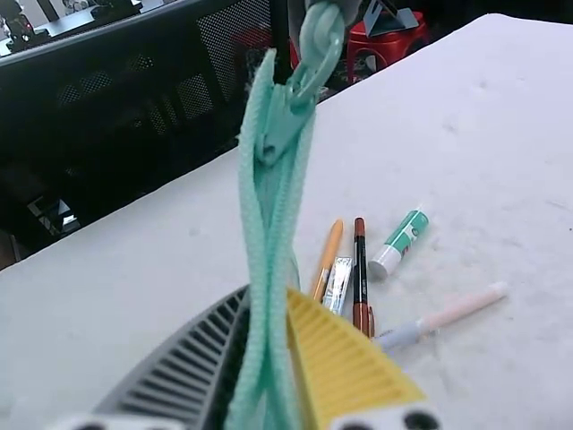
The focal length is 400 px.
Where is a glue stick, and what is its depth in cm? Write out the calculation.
Pixel: (413, 226)
Edge pixels: (389, 236), (407, 250)
Apparent size = sqrt((407 - 389)^2 + (250 - 236)^2) = 23 px
Actual size ≈ 1.9 cm
Distance = focal length * actual size / apparent size = 400 * 1.9 / 23 = 33.0 cm
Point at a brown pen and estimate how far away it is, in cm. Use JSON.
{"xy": [361, 313], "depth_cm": 30.8}
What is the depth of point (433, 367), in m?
0.27
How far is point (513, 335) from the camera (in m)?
0.28
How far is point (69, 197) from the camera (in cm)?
67.3
